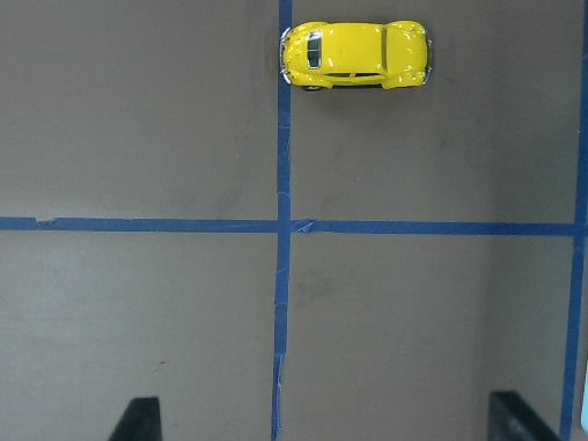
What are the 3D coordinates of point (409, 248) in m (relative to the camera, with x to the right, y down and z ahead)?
(0.091, 0.022, 0.427)

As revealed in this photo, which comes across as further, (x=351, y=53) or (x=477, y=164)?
(x=477, y=164)

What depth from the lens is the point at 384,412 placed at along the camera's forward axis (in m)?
0.442

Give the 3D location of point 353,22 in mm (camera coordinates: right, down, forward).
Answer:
(45, -151, 404)

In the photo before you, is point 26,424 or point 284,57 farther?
point 26,424

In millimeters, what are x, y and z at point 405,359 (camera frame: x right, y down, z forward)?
(90, 112, 437)

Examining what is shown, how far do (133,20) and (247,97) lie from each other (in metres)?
0.102

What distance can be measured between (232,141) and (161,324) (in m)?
0.155

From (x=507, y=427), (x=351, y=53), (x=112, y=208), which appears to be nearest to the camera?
(x=507, y=427)

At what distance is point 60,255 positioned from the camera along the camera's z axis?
0.413 meters

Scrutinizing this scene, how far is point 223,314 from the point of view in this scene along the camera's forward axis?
42.5 cm

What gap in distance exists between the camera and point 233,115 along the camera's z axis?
408 mm

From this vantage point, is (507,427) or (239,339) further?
(239,339)

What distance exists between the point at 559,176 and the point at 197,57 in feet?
0.980

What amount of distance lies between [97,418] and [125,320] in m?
0.084

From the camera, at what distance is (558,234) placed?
0.432 meters

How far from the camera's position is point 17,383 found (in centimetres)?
42.3

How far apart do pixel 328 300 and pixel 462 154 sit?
156mm

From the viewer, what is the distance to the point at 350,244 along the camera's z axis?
1.392 feet

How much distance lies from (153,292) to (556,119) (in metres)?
0.344

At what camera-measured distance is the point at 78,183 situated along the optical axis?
0.408m

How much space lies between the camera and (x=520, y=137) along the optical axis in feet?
1.383

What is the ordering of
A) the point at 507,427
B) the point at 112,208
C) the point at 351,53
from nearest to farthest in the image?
the point at 507,427, the point at 351,53, the point at 112,208
